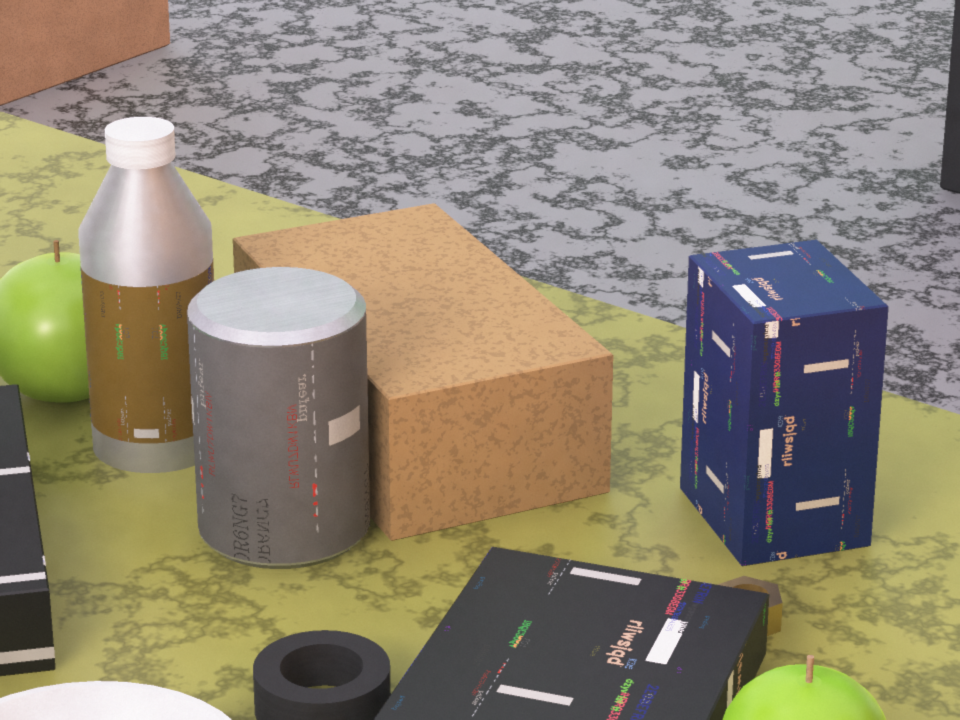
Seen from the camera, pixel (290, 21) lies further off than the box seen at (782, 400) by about 3.03 m.
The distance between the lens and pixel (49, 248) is 1.43 m.
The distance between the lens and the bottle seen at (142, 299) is 1.17 m.
